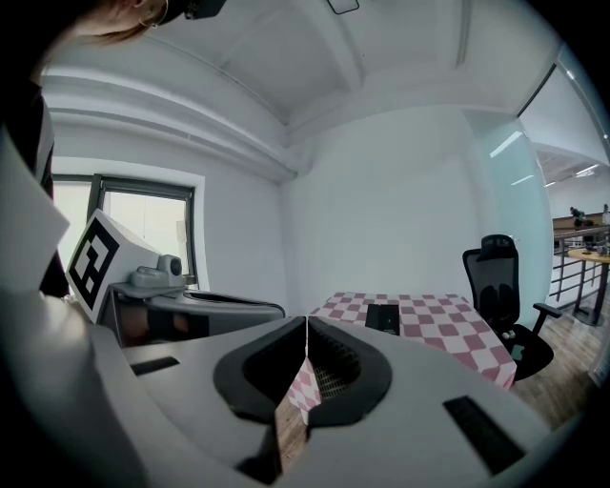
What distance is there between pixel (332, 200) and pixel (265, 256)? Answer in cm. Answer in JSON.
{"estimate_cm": 101}
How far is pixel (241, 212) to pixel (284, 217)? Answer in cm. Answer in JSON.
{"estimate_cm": 63}
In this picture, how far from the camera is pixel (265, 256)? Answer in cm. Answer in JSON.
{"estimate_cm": 166}
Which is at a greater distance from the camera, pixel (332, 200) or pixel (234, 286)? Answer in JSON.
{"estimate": "pixel (332, 200)"}
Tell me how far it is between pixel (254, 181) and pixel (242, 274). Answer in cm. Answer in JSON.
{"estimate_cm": 107}
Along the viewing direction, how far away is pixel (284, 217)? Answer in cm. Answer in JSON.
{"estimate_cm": 191}
